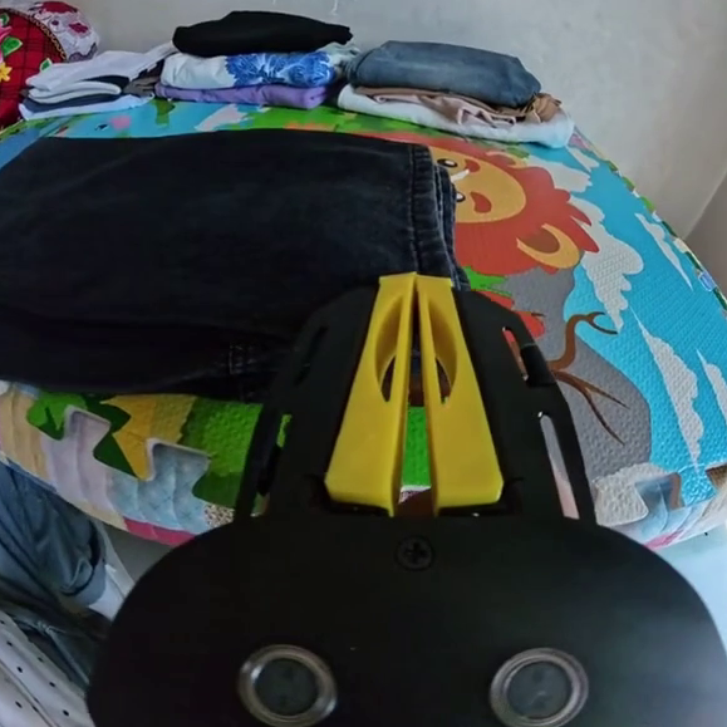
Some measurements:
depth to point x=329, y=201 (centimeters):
32.0
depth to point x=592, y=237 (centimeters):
44.2
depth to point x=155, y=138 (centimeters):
42.3
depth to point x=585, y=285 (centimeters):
37.7
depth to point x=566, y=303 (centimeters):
35.9
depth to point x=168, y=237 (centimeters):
29.6
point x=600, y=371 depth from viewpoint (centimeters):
30.7
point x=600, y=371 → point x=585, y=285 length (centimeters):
13.4
